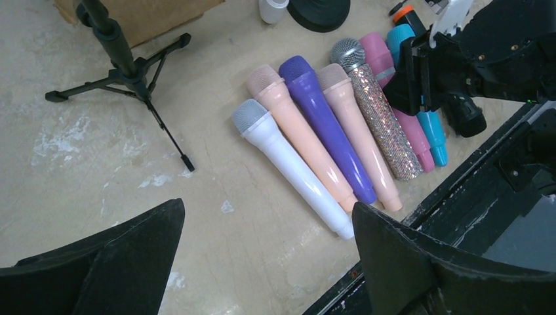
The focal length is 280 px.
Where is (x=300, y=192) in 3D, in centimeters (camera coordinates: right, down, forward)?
(2.5, 4.5, 37.9)

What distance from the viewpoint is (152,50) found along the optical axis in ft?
1.228

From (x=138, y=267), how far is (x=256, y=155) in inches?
11.75

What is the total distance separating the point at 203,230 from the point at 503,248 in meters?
0.502

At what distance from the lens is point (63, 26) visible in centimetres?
34.8

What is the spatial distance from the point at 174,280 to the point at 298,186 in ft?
0.638

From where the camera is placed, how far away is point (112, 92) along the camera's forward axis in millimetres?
354

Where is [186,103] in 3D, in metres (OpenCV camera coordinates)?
(-0.127, -0.074, 0.378)

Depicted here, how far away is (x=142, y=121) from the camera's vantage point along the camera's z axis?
1.180 ft

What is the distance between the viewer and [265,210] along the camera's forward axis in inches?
15.30

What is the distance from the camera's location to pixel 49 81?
337 mm

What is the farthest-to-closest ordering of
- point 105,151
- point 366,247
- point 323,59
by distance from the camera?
point 323,59 → point 105,151 → point 366,247

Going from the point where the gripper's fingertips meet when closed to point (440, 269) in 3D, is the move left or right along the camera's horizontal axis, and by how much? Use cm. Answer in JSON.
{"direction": "right", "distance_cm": 4.6}

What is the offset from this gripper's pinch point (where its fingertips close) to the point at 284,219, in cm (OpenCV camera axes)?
(1.2, 6.0, 24.6)

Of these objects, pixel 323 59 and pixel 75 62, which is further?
pixel 323 59

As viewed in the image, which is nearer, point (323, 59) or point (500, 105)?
point (323, 59)

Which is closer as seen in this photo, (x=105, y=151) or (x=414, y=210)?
(x=105, y=151)

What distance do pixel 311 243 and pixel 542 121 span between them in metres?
0.528

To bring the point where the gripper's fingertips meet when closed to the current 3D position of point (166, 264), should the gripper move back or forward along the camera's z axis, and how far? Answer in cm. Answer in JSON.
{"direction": "back", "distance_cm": 2.4}

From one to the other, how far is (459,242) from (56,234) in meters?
0.569

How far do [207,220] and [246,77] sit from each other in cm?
20.5

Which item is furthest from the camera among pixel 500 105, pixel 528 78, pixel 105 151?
pixel 500 105

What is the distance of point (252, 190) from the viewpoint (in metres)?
0.387

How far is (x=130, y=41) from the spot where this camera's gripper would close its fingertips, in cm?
24.1

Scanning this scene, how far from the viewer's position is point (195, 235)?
360 mm

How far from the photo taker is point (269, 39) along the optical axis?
422 millimetres

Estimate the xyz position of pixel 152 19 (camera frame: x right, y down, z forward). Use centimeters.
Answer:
(-12.8, -13.8, 27.9)
